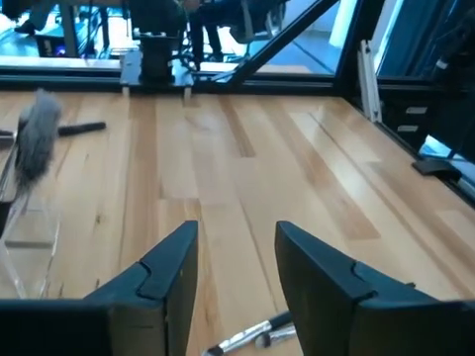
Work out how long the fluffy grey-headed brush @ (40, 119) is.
68 mm
